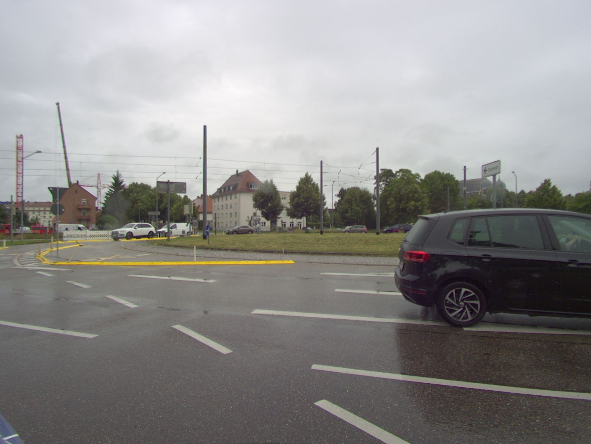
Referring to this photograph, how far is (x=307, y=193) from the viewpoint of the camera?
7413 centimetres

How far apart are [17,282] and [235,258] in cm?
667

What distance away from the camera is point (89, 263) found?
41.3 feet

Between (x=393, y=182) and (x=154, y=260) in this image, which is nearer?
(x=154, y=260)

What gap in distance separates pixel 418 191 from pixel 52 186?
65051 mm

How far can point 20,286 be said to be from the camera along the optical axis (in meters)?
8.17

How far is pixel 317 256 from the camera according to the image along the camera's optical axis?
13069 millimetres

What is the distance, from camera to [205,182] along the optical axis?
27.8m

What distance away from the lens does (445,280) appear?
5.17 m

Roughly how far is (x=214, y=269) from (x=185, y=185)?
1570 cm

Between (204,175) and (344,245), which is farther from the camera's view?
(204,175)

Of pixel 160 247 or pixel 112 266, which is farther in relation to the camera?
pixel 160 247

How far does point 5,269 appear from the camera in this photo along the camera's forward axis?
38.5 ft

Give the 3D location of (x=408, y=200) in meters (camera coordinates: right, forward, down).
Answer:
(21.74, 72.82, -4.10)

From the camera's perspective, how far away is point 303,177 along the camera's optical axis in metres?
76.5

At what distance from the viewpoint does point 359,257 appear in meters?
13.0

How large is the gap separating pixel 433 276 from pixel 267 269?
6032 mm

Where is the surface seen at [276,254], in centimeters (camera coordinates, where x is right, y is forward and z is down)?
(-75, 1414, 121)

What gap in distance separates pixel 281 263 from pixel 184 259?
4186 mm

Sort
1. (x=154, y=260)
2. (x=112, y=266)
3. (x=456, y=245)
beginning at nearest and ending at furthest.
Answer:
1. (x=456, y=245)
2. (x=112, y=266)
3. (x=154, y=260)

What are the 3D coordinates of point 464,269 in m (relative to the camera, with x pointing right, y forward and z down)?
(2.17, 4.88, 0.60)

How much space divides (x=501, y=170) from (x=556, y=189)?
67.1 metres

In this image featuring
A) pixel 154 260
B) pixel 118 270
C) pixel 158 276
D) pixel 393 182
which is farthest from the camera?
pixel 393 182
